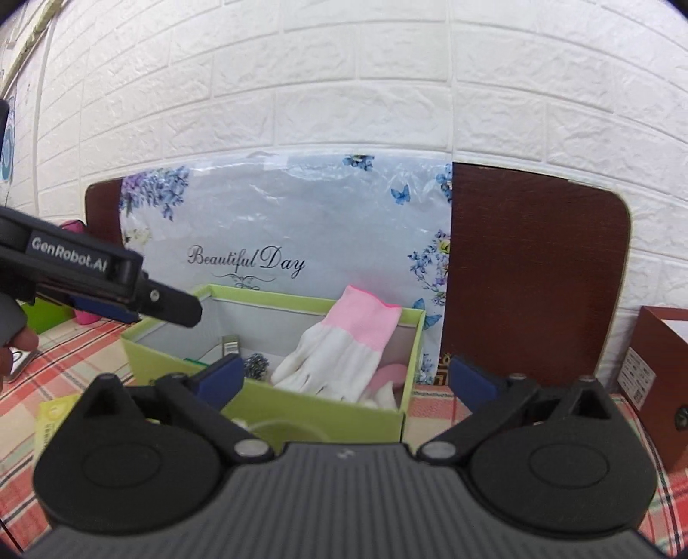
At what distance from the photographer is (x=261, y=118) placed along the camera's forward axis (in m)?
0.34

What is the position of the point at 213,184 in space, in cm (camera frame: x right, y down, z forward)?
(-16.1, -11.5, 35.7)

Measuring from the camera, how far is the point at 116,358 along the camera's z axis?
36.5cm

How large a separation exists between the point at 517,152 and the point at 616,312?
22.4cm

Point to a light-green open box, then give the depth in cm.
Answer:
(300,302), 36.1 cm

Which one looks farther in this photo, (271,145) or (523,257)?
(271,145)

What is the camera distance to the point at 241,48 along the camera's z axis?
1.044ft

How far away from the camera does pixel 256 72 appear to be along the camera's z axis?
0.32m

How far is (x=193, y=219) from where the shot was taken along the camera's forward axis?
0.38 m

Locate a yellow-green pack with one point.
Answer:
[52,417]

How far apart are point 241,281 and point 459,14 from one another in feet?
1.35

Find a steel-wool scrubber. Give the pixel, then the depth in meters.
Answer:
(257, 366), 0.327 meters

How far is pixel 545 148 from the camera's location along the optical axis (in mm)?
266

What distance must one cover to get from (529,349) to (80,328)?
703mm

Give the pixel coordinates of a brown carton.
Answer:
(662, 366)

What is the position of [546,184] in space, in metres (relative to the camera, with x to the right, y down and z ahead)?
(0.199, -0.093, 0.260)

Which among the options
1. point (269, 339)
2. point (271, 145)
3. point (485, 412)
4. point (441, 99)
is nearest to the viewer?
point (485, 412)

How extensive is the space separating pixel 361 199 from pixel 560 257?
216 millimetres

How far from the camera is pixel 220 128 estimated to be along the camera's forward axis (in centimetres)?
36.0

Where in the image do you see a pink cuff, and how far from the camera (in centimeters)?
[364,315], 31.2 centimeters

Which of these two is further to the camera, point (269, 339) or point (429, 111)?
point (269, 339)

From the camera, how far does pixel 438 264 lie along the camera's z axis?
313mm

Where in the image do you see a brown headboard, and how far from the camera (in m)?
[533,275], 0.287 m
